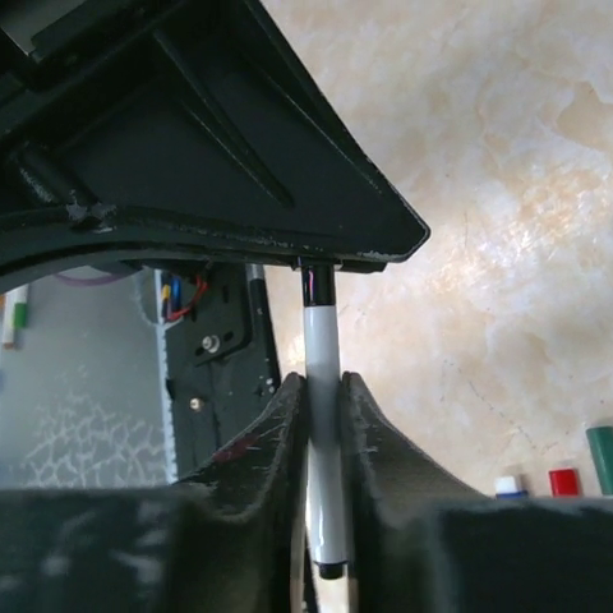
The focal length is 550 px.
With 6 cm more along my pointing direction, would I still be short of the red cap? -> No
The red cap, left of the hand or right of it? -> Right
